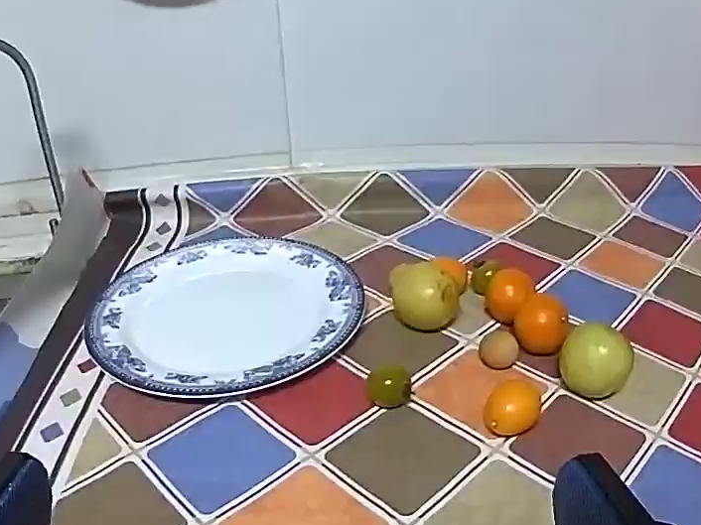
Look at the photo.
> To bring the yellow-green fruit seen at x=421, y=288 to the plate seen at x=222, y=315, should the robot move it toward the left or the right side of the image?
left
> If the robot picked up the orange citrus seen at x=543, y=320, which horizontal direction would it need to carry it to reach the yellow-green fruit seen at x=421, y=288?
left
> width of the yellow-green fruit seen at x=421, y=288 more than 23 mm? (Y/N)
Y
